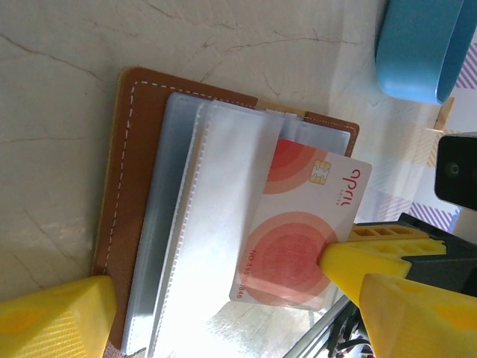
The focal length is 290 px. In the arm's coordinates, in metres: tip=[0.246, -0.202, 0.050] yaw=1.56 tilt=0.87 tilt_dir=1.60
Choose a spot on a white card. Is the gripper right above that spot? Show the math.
White card: at (298, 239)
Going straight down, the gripper lands at: (194, 264)
Offset right in the picture ~ 0.059 m
Offset up in the picture ~ -0.017 m (measured in the arm's xy plane; from this camera angle, the point appears above the landing spot)
Picture right, in the arm's axes = (cos(yaw), sin(yaw)) = (cos(1.56), sin(1.56)) = (0.011, 1.000)
Picture up, in the arm's axes = (-sin(yaw), cos(yaw)) = (-1.000, 0.011)
Move = offset right * picture right + offset up * picture up = 0.059 * (0.011, 1.000) + (-0.017) * (-1.000, 0.011) = (0.018, 0.059) m
Goal = tip + move = (0.246, -0.202) + (0.018, 0.059) = (0.264, -0.143) m
Distance to move = sqrt(0.018**2 + 0.059**2) = 0.062 m
Lined up (within 0.02 m)? 0.062 >= 0.02, so no
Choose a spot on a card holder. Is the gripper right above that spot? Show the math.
Card holder: at (127, 187)
Going straight down, the gripper lands at: (194, 264)
Offset right in the picture ~ -0.016 m
Offset up in the picture ~ 0.034 m
Picture right, in the arm's axes = (cos(yaw), sin(yaw)) = (cos(1.56), sin(1.56)) = (0.011, 1.000)
Picture up, in the arm's axes = (-sin(yaw), cos(yaw)) = (-1.000, 0.011)
Move = offset right * picture right + offset up * picture up = -0.016 * (0.011, 1.000) + 0.034 * (-1.000, 0.011) = (-0.034, -0.016) m
Goal = tip + move = (0.246, -0.202) + (-0.034, -0.016) = (0.212, -0.218) m
Distance to move = sqrt((-0.034)**2 + (-0.016)**2) = 0.038 m
Lined up (within 0.02 m)? 0.038 >= 0.02, so no
